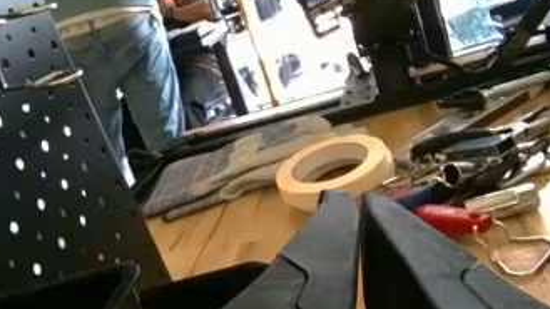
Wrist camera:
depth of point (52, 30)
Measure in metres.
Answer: around 0.356 m
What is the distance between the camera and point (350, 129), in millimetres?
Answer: around 723 mm
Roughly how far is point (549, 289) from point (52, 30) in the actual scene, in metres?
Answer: around 0.367 m
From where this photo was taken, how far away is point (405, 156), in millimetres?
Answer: around 585 mm
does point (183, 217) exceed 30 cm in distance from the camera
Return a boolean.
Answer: true
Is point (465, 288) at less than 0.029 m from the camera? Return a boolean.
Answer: false
